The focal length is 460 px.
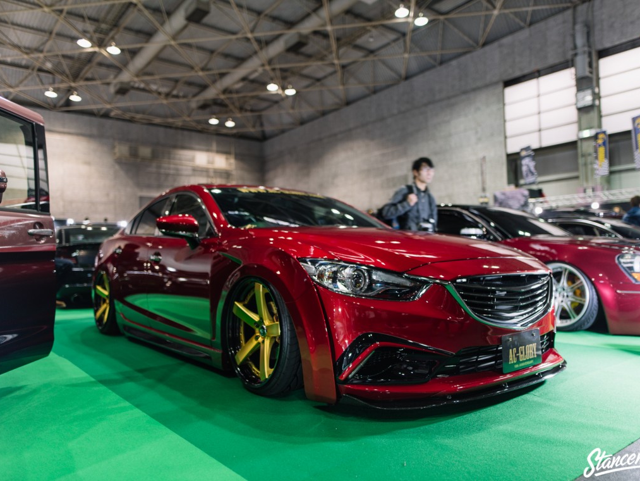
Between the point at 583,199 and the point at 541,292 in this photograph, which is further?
the point at 583,199

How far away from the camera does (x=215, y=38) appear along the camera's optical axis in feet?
46.6

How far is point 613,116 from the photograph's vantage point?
13213 mm

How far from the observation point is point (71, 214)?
68.2 feet

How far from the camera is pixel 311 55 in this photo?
17.9 meters

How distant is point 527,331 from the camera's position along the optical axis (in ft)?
6.85

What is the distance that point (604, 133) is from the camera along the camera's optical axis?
1298cm

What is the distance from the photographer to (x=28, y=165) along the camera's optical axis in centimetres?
240

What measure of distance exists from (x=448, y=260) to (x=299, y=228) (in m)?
0.89

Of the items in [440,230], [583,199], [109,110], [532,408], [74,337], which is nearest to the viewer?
[532,408]

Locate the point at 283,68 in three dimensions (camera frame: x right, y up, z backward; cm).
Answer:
(-147, 704, -1895)

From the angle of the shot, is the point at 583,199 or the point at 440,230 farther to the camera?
the point at 583,199

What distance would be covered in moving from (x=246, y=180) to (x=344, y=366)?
24861 millimetres

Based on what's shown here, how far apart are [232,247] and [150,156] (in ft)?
74.3

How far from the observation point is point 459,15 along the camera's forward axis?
548 inches

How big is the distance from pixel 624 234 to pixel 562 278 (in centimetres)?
221

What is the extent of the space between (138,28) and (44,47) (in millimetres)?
3446

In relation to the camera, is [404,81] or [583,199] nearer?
[583,199]

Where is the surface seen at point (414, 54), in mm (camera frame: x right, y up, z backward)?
(3348, 6567, -16218)

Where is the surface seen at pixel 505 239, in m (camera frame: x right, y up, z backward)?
(1.77, 0.01, -4.38)

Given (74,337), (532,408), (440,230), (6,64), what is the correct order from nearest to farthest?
1. (532,408)
2. (74,337)
3. (440,230)
4. (6,64)

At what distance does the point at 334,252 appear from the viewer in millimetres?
2038

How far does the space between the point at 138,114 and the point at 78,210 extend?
17.6 feet
